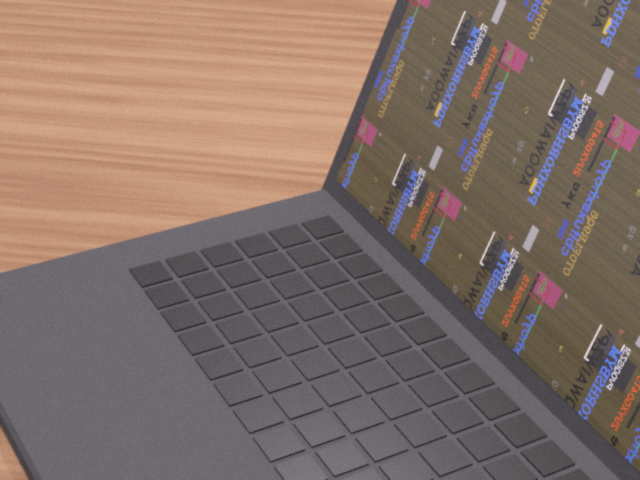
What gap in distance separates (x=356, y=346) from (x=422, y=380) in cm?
3.6

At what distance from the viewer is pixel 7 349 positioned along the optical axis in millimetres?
598

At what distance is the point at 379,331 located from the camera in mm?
619

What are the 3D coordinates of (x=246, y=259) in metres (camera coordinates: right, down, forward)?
(-0.036, 0.010, 0.664)

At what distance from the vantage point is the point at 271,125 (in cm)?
80.0

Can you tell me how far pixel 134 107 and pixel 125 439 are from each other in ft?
1.00

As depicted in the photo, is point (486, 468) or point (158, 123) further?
point (158, 123)

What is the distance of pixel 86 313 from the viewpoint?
24.49 inches

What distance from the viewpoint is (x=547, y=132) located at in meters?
0.59

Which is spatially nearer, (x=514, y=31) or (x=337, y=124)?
(x=514, y=31)

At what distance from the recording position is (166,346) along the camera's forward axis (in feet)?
1.98

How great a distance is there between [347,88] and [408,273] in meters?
0.22

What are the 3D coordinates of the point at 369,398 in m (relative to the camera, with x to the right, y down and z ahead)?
(0.021, 0.068, 0.581)

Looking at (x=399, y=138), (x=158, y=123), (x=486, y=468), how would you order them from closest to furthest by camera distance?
(x=486, y=468) < (x=399, y=138) < (x=158, y=123)

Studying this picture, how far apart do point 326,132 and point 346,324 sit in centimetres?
20.2

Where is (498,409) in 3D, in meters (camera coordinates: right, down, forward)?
(0.077, 0.073, 0.577)

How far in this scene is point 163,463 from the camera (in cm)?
54.3

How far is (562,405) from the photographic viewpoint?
0.57m

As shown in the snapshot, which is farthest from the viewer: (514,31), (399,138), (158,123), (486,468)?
(158,123)

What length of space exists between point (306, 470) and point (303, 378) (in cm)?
5.8

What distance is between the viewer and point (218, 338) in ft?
2.00

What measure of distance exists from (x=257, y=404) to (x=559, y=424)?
12.9 cm
